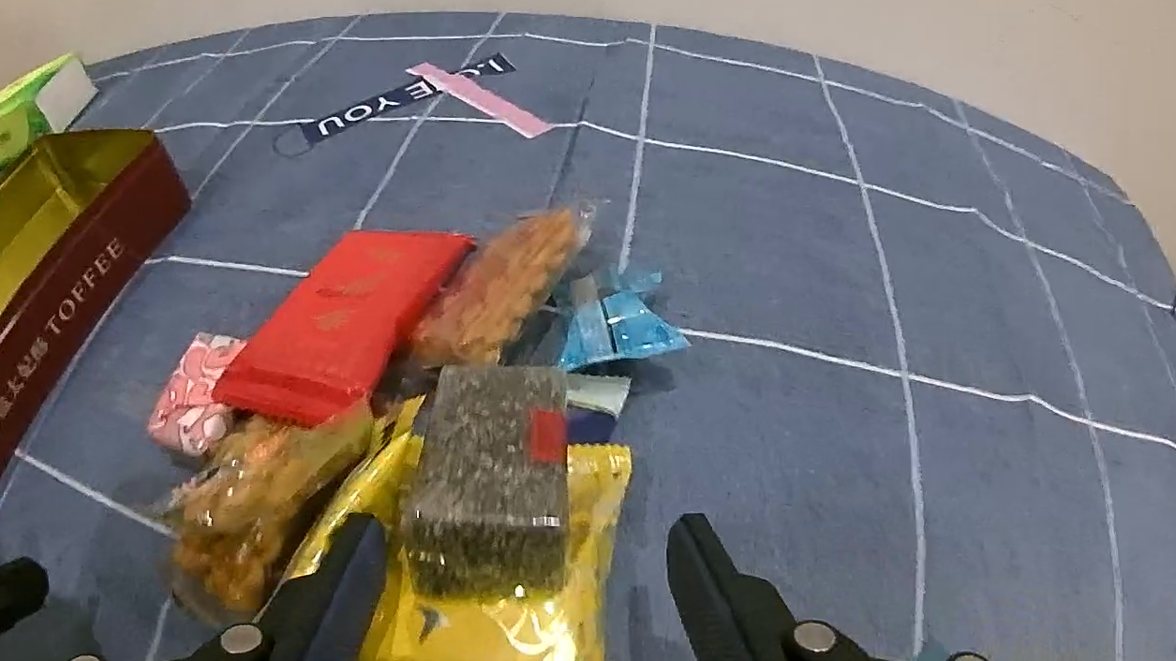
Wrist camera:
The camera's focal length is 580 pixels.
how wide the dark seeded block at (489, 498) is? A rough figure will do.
About 0.03 metres
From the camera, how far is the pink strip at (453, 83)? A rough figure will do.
About 0.33 metres
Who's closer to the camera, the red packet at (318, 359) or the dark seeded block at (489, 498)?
The dark seeded block
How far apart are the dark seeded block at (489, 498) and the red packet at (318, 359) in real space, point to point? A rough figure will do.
About 0.09 metres
